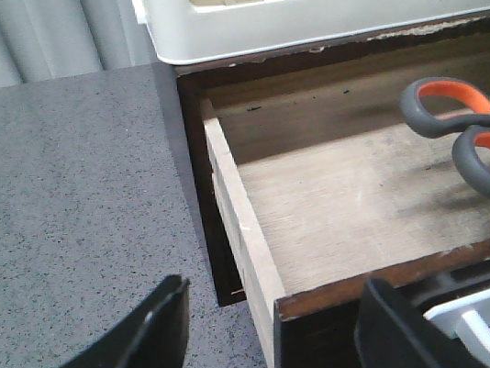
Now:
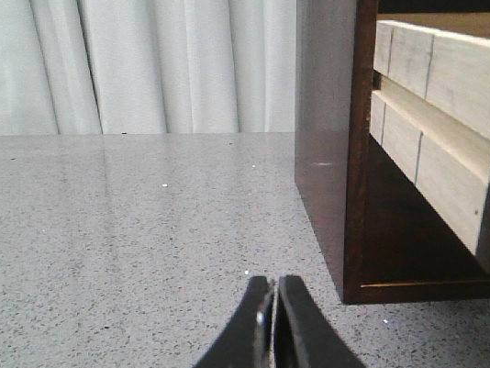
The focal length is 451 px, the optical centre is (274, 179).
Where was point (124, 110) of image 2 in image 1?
out of view
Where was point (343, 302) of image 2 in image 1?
[219, 305]
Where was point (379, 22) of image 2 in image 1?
[207, 126]
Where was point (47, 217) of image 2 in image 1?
out of view
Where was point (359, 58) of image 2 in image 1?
[193, 153]
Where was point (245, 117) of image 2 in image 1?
[106, 52]
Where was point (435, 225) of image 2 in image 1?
hidden
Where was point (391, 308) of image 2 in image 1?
hidden
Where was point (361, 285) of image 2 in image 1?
[232, 293]
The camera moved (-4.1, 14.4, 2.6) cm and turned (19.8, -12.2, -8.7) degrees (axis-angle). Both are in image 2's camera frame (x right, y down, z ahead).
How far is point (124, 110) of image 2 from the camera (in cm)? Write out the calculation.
Match in image 1: out of view, so can't triangulate
Estimated depth ≈ 74.4 cm
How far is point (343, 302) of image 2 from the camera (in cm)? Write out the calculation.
Match in image 1: (219, 305)
Lens distortion: small
With the camera's turn undone = (219, 305) rotated by (-19.8, 12.2, 8.7) degrees = (280, 493)
Shift in y = 493 - 302 = 191 px
Pixels from centre = 493 - 179 = 314 px
Depth = (focal length * move down - pixels from centre * move ahead) / shift = (451 * 14.4 - 314 * 2.6) / 191 = (6494.4 - 816.4) / 191 = 5678 / 191 = 29.7 cm
